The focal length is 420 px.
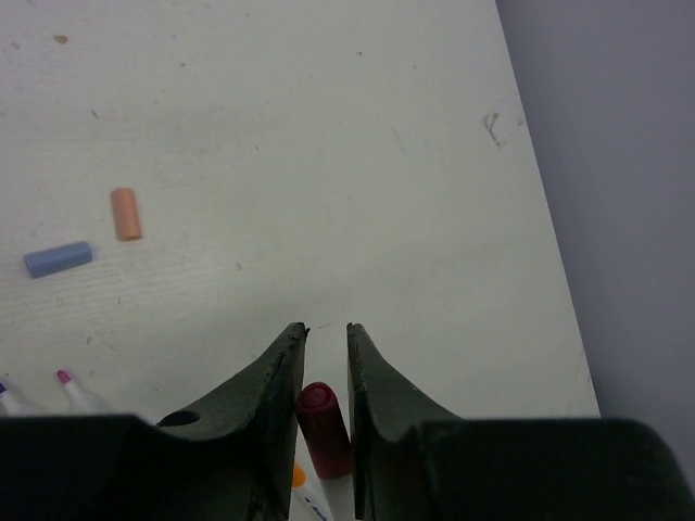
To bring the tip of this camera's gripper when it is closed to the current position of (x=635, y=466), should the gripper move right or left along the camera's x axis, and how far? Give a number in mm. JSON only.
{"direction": "right", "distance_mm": 30}

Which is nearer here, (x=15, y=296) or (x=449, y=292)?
(x=15, y=296)

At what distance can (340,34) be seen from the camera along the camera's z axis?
39.6 cm

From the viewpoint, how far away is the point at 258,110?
330 mm

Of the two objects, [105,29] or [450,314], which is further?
[450,314]

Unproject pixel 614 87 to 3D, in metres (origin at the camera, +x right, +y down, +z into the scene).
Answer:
(0.335, -0.228, 0.540)

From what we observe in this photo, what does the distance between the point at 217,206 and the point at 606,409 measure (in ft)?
2.023

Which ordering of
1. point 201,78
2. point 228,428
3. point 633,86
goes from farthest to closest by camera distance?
point 633,86
point 201,78
point 228,428

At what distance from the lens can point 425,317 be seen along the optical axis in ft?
1.324

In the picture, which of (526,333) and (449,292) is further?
(526,333)

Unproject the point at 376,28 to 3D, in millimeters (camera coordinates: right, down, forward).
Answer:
(22, -239, 427)

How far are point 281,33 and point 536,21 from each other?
0.431 meters

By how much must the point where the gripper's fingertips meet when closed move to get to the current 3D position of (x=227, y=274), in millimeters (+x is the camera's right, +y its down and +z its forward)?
(-80, -17, 145)

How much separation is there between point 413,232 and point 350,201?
0.254ft

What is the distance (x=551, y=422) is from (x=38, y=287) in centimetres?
27.0

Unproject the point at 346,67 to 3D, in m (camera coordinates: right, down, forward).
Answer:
(-0.007, -0.183, 0.394)

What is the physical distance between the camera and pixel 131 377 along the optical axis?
248 millimetres

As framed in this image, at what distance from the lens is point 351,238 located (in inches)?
14.35

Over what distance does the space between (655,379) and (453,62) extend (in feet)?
1.608

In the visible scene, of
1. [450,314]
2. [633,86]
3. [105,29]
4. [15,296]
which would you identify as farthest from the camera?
[633,86]

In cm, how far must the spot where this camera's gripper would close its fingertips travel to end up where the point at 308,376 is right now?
18.3

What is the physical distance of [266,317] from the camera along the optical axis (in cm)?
30.6

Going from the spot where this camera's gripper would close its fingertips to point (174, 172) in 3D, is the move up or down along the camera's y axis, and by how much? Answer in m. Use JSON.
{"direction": "up", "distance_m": 0.086}

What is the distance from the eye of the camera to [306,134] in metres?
0.354

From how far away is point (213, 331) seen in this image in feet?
0.923

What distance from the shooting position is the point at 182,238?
0.916 feet

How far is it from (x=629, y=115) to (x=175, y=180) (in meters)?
0.548
